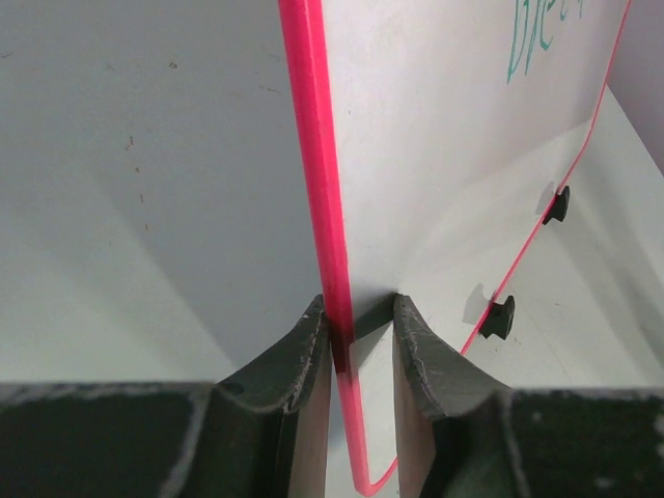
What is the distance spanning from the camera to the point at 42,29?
231mm

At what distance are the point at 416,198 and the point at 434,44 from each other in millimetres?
44

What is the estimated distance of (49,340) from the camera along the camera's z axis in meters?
0.189

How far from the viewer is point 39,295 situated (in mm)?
193

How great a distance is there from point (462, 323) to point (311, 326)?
15.4cm

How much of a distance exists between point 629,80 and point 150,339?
2.344 feet

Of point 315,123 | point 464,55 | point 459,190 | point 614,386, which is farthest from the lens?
point 614,386

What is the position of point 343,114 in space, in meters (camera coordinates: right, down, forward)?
(0.003, -0.027, 0.091)

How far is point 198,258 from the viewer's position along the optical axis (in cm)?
23.0

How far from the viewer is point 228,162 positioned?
257mm

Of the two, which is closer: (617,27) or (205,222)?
(205,222)

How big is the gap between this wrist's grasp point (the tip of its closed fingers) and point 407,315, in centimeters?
3.3

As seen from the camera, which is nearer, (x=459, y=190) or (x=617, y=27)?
(x=459, y=190)

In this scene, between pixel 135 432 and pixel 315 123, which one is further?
pixel 315 123

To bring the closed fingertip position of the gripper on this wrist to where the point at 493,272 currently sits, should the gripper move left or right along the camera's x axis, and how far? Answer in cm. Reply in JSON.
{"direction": "right", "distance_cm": 8.8}

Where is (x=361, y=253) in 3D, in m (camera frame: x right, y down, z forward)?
(0.008, 0.001, 0.118)

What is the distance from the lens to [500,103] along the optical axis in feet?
0.550

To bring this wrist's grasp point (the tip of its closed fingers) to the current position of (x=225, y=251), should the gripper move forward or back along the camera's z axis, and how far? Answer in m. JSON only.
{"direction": "forward", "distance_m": 0.090}

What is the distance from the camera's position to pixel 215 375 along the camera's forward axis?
21.5 cm

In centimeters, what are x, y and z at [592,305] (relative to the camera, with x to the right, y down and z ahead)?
(24.2, 5.2, 39.3)

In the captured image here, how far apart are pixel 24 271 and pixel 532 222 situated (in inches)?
12.03

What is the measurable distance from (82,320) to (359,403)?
0.124 metres

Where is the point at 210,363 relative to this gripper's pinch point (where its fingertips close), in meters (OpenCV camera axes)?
(-0.068, 0.035, 0.067)

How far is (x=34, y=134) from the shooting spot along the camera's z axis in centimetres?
21.3

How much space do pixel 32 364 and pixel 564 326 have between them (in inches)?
14.19

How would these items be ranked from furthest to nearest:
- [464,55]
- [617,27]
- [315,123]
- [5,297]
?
[617,27], [5,297], [464,55], [315,123]

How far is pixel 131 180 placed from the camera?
22.7cm
